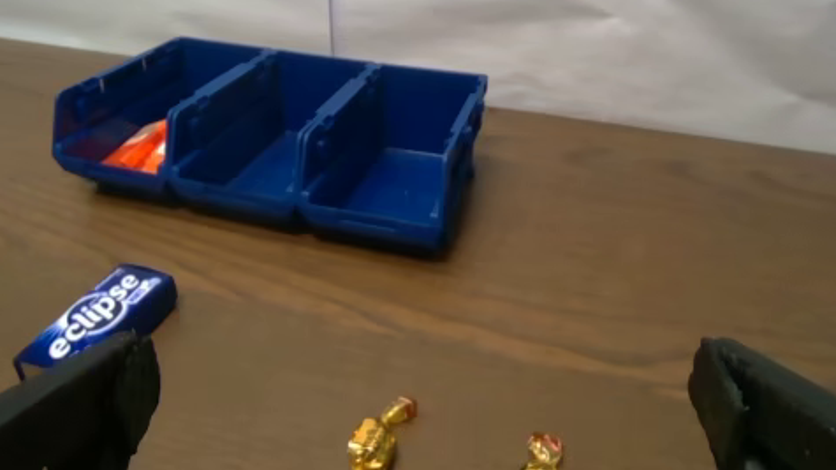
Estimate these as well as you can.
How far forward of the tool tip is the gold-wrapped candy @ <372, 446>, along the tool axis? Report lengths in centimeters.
9.6
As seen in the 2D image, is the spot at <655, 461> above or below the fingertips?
below
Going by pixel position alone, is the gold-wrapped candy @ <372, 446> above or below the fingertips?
below
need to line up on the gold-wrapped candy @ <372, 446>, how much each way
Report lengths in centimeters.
left: 2.9, then down: 16.5
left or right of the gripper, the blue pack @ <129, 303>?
left
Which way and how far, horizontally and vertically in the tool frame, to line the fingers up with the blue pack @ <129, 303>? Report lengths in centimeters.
left: 16.5, then down: 14.0
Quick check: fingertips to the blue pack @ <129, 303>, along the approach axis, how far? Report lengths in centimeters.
16.0
